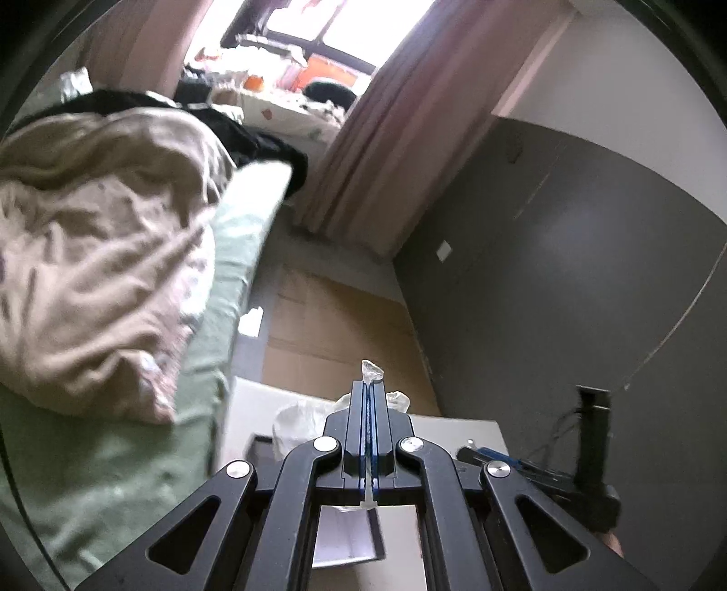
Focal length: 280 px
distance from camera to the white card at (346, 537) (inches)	8.4
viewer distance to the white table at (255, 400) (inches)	11.1
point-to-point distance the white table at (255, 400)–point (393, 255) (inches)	63.2
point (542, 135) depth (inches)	33.9
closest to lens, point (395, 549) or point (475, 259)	point (395, 549)
